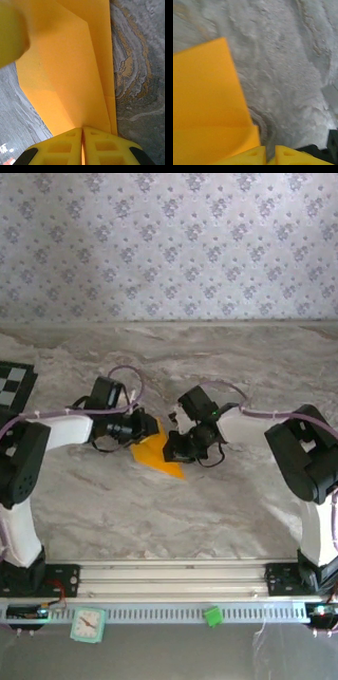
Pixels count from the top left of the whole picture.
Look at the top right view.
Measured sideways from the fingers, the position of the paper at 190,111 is 43 mm to the left.
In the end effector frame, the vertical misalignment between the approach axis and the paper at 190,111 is 28 mm up.
